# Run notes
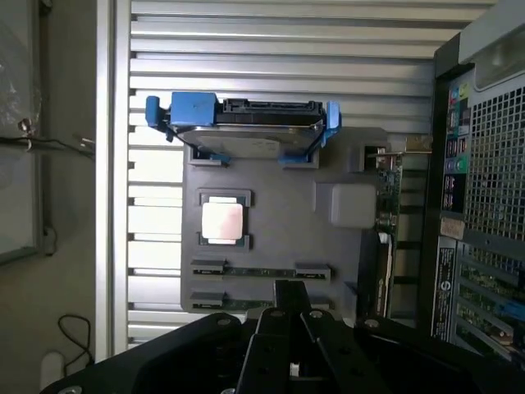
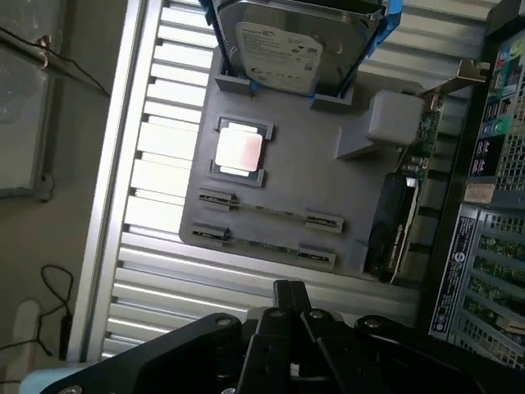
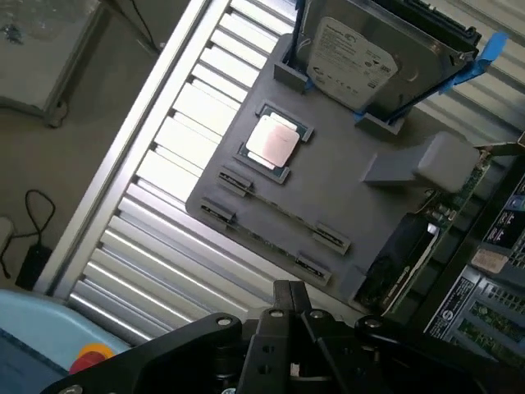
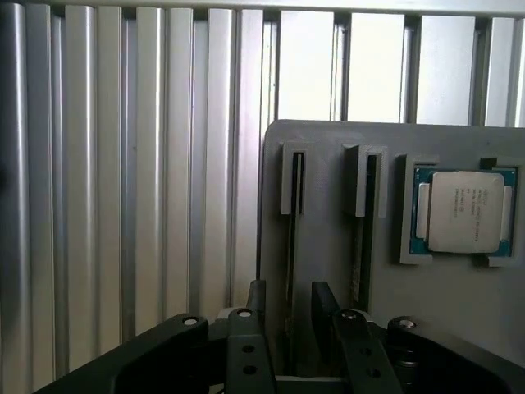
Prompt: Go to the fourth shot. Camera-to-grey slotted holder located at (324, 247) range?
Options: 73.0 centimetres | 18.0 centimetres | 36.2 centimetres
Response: 18.0 centimetres

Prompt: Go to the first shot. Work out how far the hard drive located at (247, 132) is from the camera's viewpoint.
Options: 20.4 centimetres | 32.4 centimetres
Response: 20.4 centimetres

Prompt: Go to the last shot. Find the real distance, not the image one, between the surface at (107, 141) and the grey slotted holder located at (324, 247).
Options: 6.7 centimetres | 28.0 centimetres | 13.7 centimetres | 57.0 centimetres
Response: 13.7 centimetres

